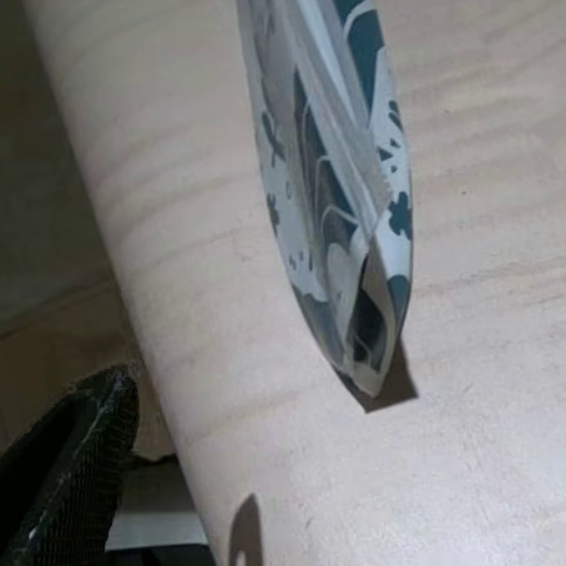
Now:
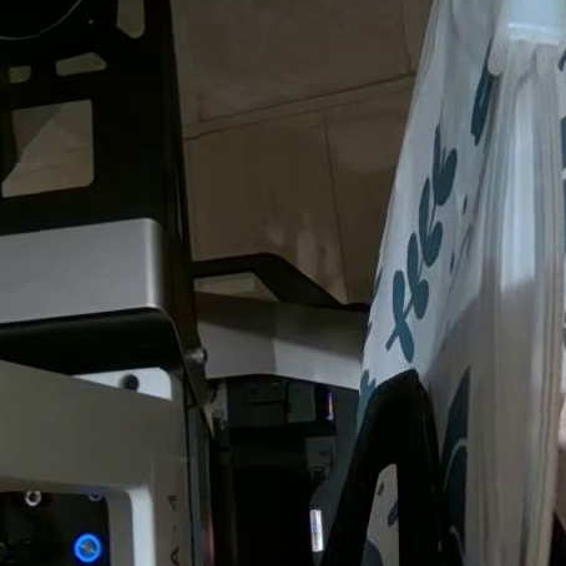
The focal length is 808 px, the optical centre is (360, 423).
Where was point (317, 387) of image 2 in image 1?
[142, 554]
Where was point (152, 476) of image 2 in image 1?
out of view
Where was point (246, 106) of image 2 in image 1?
[33, 303]
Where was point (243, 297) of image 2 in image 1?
hidden
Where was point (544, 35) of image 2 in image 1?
moved
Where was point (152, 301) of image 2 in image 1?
out of view
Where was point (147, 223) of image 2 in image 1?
out of view
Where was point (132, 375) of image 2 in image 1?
out of view
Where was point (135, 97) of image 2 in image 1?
out of view
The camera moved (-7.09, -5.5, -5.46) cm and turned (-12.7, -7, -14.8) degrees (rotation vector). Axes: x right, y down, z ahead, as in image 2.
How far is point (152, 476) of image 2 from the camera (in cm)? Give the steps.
Match in image 1: out of view, so can't triangulate
Depth by eye ≈ 40.8 cm
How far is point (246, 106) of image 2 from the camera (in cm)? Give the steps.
Match in image 1: (33, 303)
Lens distortion: small
Corrected for the turn = (33, 303) rotated by (12.7, 7, 14.8) degrees = (189, 49)
Shift in x = 189 − 246 = -57 px
Pixels from centre = 189 − 360 = -171 px
Depth = (focal length × move right − pixels from centre × move ahead) / shift = (808 × (-7.09) − (-171) × (-5.46)) / (-57) = (-5728.72 − 933.66) / (-57) = -6662.38 / (-57) = 116.9 cm
